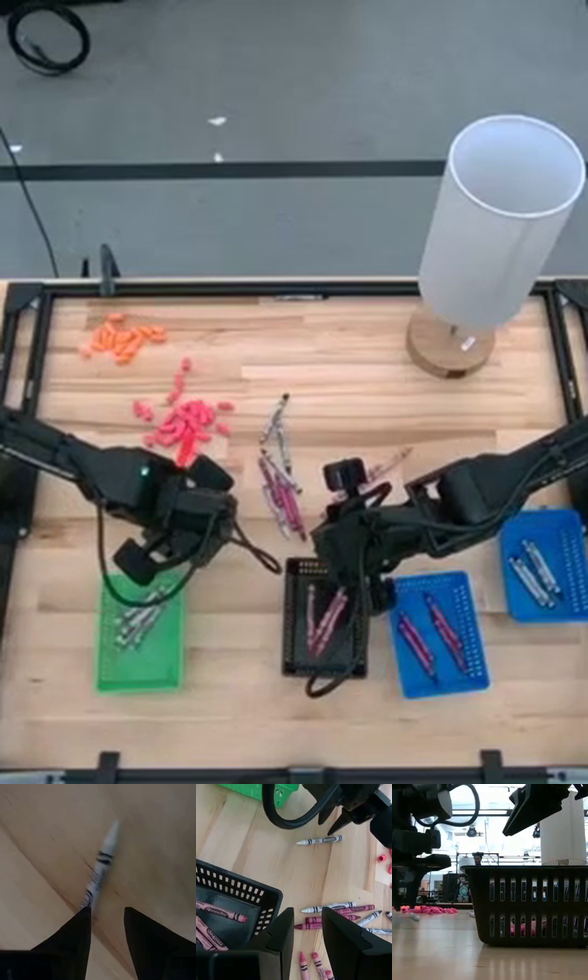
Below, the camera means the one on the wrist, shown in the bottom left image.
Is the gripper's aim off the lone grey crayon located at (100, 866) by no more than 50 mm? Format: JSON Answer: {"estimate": true}
